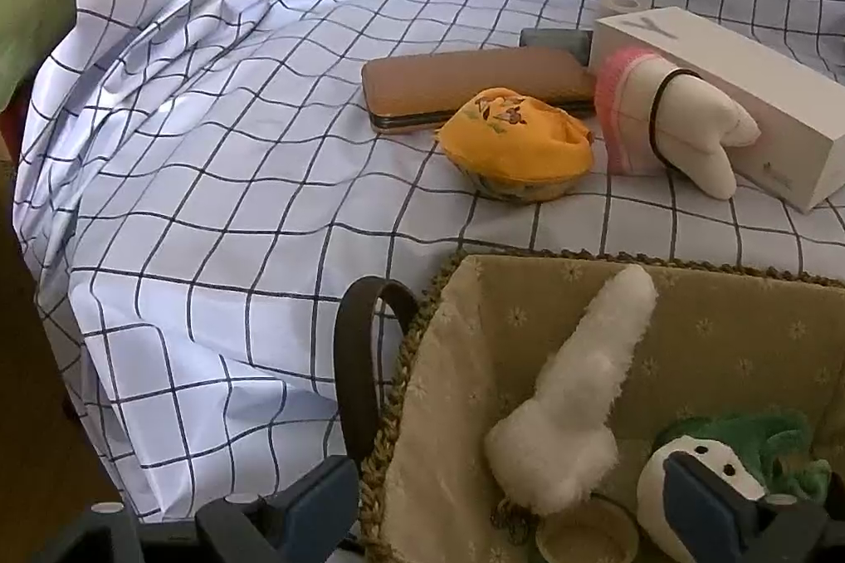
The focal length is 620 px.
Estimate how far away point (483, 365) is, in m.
0.28
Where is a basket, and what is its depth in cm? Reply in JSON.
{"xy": [419, 379], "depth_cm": 21.5}
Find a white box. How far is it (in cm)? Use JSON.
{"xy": [759, 89], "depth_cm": 31.8}
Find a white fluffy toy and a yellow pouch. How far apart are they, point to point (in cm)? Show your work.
White fluffy toy: at (577, 413), depth ~ 24.2 cm
Yellow pouch: at (515, 147), depth ~ 28.1 cm
Offset across the image ~ 12.0 cm
Depth offset = 28.1 - 24.2 = 3.9 cm
Distance = sqrt(offset across the image**2 + depth offset**2) = sqrt(12.0**2 + 3.9**2) = 12.6 cm
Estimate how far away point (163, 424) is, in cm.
30.5
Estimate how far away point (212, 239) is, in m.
0.30
